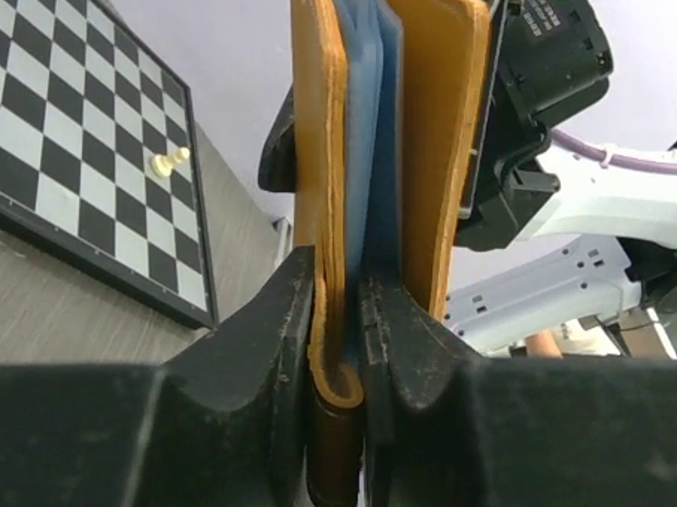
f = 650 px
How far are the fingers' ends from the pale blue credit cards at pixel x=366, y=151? about 3.8 centimetres
